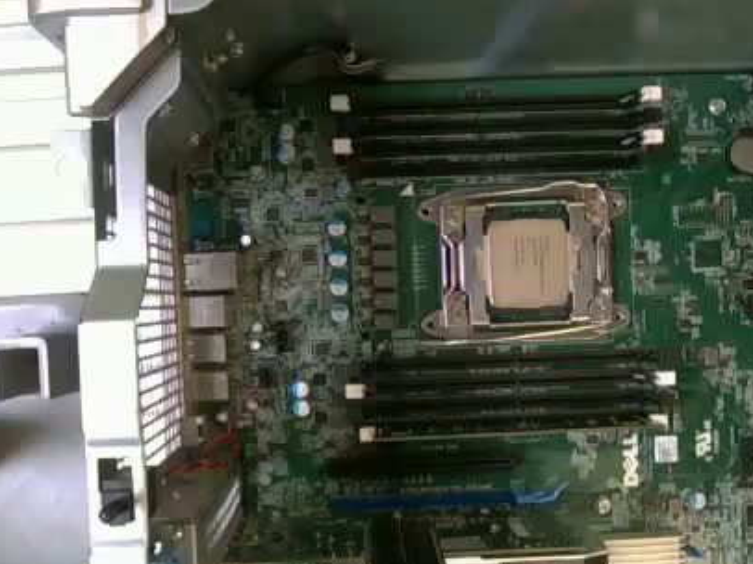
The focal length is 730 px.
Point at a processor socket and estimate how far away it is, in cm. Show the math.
Position in the image: (525, 249)
Edge pixels: (442, 264), (611, 259)
Apparent size = sqrt((611 - 442)**2 + (264 - 259)**2) = 169 px
True size ~ 8.2 cm
Distance = focal length * true size / apparent size = 730 * 8.2 / 169 = 35.4 cm
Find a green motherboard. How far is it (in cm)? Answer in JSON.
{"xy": [653, 481], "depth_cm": 36.1}
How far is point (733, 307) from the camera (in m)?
0.358
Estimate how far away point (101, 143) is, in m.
0.225
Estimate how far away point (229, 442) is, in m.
0.354
